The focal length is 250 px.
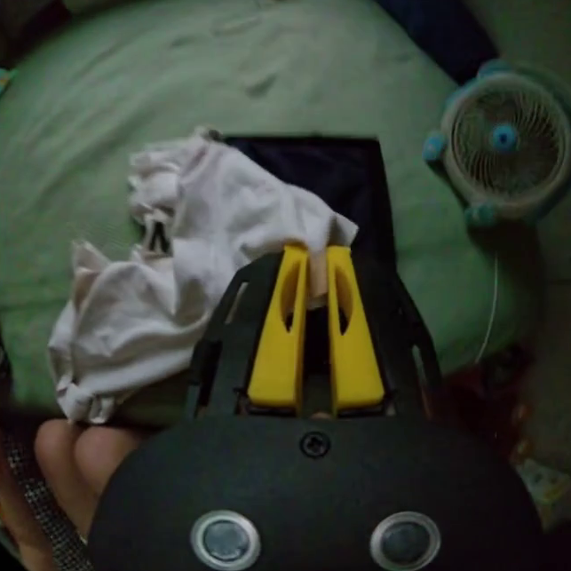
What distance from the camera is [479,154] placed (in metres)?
0.363

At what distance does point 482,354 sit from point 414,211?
0.380m

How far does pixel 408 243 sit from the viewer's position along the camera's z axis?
449 mm

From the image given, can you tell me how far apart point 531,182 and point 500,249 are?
0.688ft

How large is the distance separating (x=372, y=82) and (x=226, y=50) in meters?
0.443

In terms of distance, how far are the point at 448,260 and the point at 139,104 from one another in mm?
827

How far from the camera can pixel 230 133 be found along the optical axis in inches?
18.19

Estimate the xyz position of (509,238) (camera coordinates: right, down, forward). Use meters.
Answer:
(0.570, -0.107, 0.464)

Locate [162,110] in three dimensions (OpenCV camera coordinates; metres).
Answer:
(-0.311, -0.398, 0.471)

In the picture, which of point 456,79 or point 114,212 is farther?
point 456,79

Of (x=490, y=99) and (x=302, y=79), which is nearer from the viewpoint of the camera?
(x=490, y=99)

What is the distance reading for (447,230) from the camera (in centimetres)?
45.5

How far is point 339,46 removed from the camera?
0.534 meters

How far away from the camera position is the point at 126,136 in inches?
17.98

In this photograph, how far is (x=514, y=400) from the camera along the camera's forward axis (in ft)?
2.190

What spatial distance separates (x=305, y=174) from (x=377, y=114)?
0.319 m

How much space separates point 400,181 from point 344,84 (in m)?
0.320

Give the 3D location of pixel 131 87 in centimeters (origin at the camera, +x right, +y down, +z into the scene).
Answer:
(-45.4, -51.6, 48.5)

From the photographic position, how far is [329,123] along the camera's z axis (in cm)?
48.0

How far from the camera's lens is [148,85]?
19.13 inches
